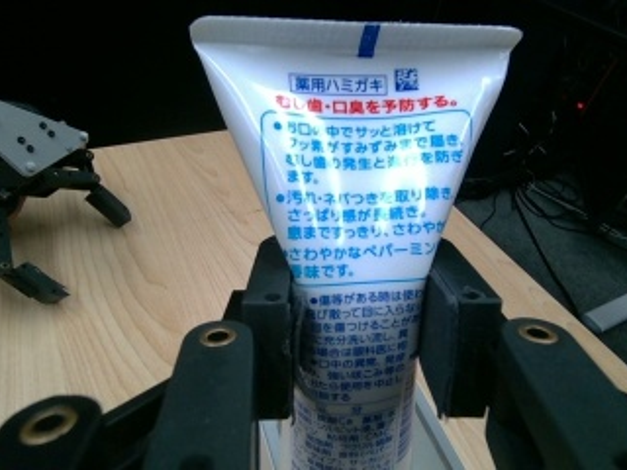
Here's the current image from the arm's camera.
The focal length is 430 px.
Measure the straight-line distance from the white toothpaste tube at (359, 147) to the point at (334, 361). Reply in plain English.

Between the white toothpaste tube at (359, 147) and the point at (334, 361), the distance is 43 mm.

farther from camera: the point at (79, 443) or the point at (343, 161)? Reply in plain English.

Between the point at (79, 443) and the point at (343, 161), the more distant from the lens is the point at (343, 161).

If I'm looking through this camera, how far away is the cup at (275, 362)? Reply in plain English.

The camera can't see the cup from here.

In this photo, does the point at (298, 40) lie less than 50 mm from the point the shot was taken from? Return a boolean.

False

